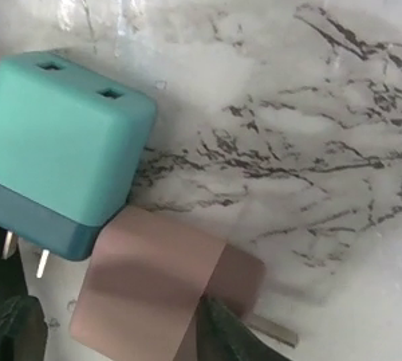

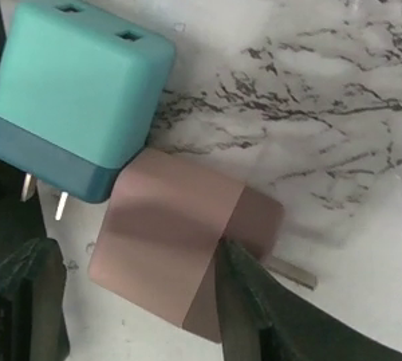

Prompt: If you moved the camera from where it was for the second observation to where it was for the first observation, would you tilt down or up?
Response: up

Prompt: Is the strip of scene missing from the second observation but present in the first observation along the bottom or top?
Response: top

